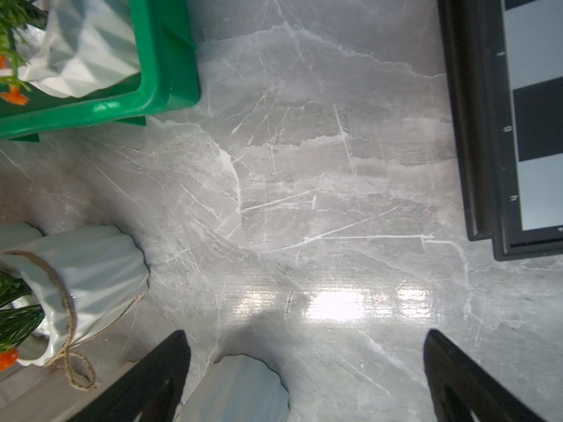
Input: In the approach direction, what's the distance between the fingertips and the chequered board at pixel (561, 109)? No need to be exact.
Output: About 7 cm, forward only.
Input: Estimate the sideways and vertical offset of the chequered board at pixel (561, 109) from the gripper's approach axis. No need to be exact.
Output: Shift 13 cm right and 8 cm up.
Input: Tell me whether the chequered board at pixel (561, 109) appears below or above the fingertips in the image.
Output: The chequered board at pixel (561, 109) appears above the fingertips in the image.
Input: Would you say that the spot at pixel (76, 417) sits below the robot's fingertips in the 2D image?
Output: Yes.
